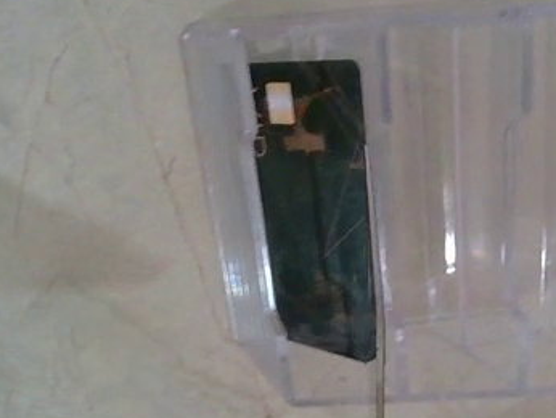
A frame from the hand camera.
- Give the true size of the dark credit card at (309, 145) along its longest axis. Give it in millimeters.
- 81 millimeters
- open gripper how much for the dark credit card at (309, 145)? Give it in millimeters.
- 28 millimeters
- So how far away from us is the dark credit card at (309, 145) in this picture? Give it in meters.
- 0.164 meters
